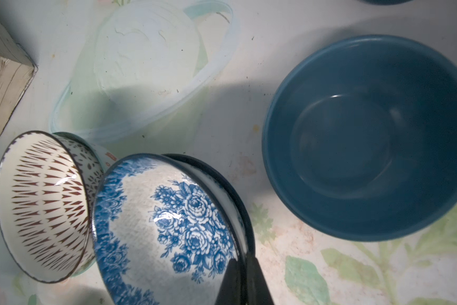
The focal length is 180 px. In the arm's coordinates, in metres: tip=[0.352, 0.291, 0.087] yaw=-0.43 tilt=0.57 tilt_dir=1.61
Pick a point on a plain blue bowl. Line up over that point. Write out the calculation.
Plain blue bowl: pixel (373, 128)
Going straight down, the gripper lands at: (260, 222)
Gap right in the picture ~ 0.091 m
Gap up in the picture ~ 0.077 m
Picture right, in the arm's axes = (cos(yaw), sin(yaw)) = (cos(-0.43), sin(-0.43)) = (0.909, -0.417)
Picture up, in the arm's axes = (-sin(yaw), cos(yaw)) = (0.417, 0.909)
Move = gap right * picture right + gap up * picture up = 0.091 * (0.909, -0.417) + 0.077 * (0.417, 0.909) = (0.115, 0.032) m
Goal = tip + move = (0.352, 0.291) + (0.115, 0.032) = (0.467, 0.323) m
Length of the move = sqrt(0.115**2 + 0.032**2) = 0.119 m
Lined up to begin with (within 0.02 m)? 0.119 >= 0.02, so no
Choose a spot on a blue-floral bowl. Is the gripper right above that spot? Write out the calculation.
Blue-floral bowl: pixel (166, 244)
Going straight down, the gripper lands at: (260, 222)
Gap right in the picture ~ -0.066 m
Gap up in the picture ~ -0.008 m
Picture right, in the arm's axes = (cos(yaw), sin(yaw)) = (cos(-0.43), sin(-0.43)) = (0.909, -0.417)
Picture up, in the arm's axes = (-sin(yaw), cos(yaw)) = (0.417, 0.909)
Move = gap right * picture right + gap up * picture up = -0.066 * (0.909, -0.417) + (-0.008) * (0.417, 0.909) = (-0.063, 0.020) m
Goal = tip + move = (0.352, 0.291) + (-0.063, 0.020) = (0.289, 0.311) m
Length of the move = sqrt((-0.063)**2 + 0.020**2) = 0.066 m
Lined up (within 0.02 m)? 0.066 >= 0.02, so no
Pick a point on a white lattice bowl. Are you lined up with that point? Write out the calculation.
White lattice bowl: pixel (51, 172)
Going straight down, the gripper lands at: (260, 222)
Gap right in the picture ~ -0.195 m
Gap up in the picture ~ 0.042 m
Picture right, in the arm's axes = (cos(yaw), sin(yaw)) = (cos(-0.43), sin(-0.43)) = (0.909, -0.417)
Picture up, in the arm's axes = (-sin(yaw), cos(yaw)) = (0.417, 0.909)
Move = gap right * picture right + gap up * picture up = -0.195 * (0.909, -0.417) + 0.042 * (0.417, 0.909) = (-0.160, 0.119) m
Goal = tip + move = (0.352, 0.291) + (-0.160, 0.119) = (0.192, 0.410) m
Length of the move = sqrt((-0.160)**2 + 0.119**2) = 0.199 m
Lined up (within 0.02 m)? 0.199 >= 0.02, so no
